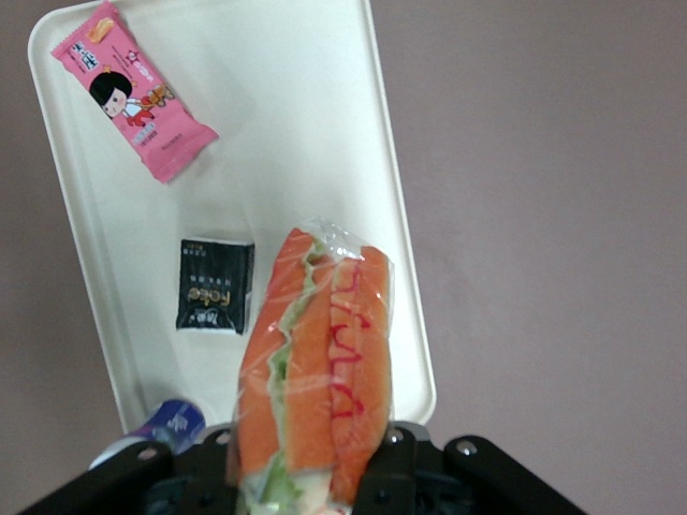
Q: the move from the sandwich @ (x=317, y=365) to the small black box @ (x=216, y=285) in camera left/right, up/down, forward/back? I need it in mm.
A: 92 millimetres left, then 8 millimetres up, then 202 millimetres forward
Q: Measured from the camera, is the tray @ (x=302, y=128) closer or farther than the sandwich?
A: Farther
Q: Would a 37 millimetres gap between the fingers be too small for the small black box @ (x=216, y=285)? (yes/no)
A: Yes
Q: With respect to the tray @ (x=302, y=128), does the sandwich appear down or up in the frame?
A: Down
